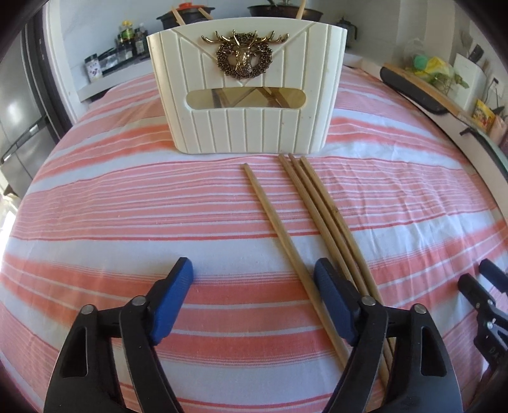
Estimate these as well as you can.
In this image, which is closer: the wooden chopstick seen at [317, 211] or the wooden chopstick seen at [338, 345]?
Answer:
the wooden chopstick seen at [338, 345]
